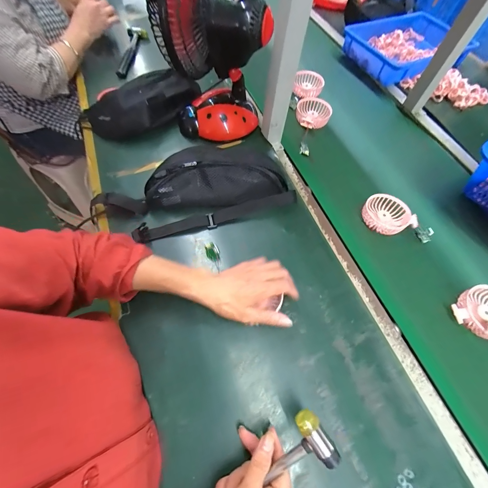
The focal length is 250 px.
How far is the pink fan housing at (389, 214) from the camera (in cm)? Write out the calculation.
Edges: (361, 216), (416, 216)
Actual size ≈ 11.4 cm
Apparent size = 416 - 361 = 55 px
Depth = focal length × actual size / apparent size = 250 × 11.4 / 55 = 51.8 cm
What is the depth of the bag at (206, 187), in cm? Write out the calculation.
Edges: (92, 213), (271, 157)
Actual size ≈ 36.2 cm
Apparent size = √((271 - 92)² + (213 - 157)²) = 188 px
Depth = focal length × actual size / apparent size = 250 × 36.2 / 188 = 48.1 cm
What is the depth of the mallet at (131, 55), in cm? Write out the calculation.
Edges: (138, 27), (125, 79)
Actual size ≈ 16.2 cm
Apparent size = √((138 - 125)² + (79 - 27)²) = 54 px
Depth = focal length × actual size / apparent size = 250 × 16.2 / 54 = 75.0 cm
